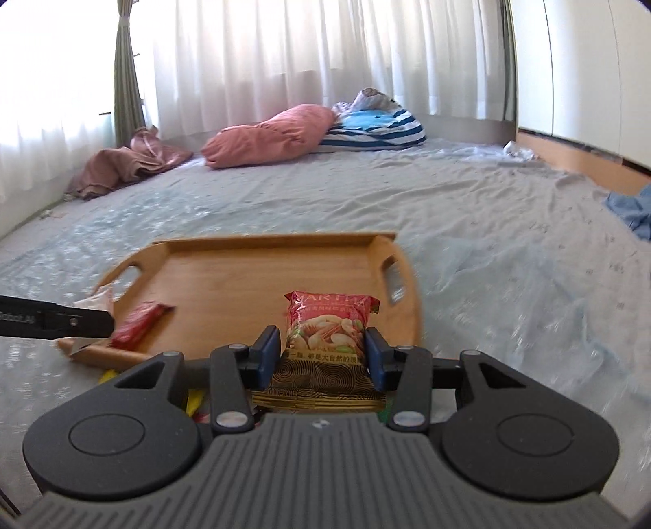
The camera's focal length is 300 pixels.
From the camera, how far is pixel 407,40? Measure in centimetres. 127.8 centimetres.
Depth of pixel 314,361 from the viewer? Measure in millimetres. 125 millimetres.
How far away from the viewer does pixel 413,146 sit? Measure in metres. 1.226 metres.
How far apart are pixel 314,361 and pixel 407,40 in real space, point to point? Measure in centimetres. 174.8 centimetres.
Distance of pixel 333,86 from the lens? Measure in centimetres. 145.7 centimetres.
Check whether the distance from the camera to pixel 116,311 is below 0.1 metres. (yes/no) No.
